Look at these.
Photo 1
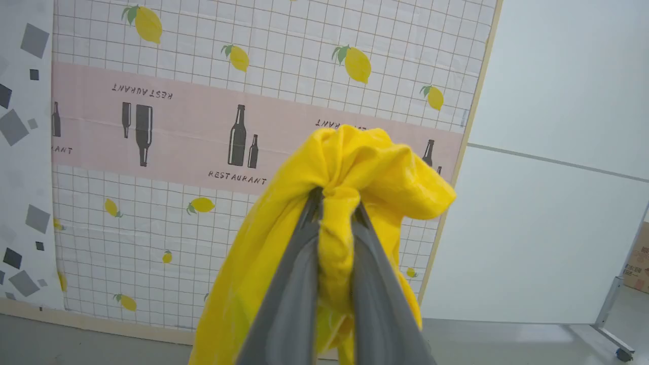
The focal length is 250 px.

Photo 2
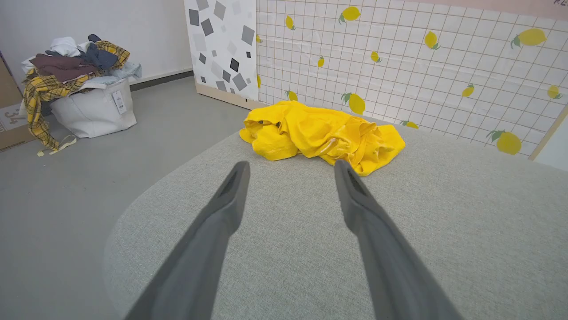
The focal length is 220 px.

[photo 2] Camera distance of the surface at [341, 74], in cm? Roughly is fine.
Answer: 99 cm.
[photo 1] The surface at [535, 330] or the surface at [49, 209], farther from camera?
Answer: The surface at [535, 330].
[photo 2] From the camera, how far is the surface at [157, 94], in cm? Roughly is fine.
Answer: 160 cm.
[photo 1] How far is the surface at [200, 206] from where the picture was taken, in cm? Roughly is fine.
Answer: 77 cm.
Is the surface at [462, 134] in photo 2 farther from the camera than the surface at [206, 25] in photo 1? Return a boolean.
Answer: True
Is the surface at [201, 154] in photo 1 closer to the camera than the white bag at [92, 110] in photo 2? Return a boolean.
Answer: True
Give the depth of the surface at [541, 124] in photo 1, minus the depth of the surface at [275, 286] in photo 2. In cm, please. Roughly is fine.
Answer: 77 cm.
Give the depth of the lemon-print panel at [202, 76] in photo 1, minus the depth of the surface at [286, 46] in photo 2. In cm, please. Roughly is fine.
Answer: -37 cm.
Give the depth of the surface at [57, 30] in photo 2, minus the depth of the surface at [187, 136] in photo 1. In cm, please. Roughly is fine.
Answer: 44 cm.
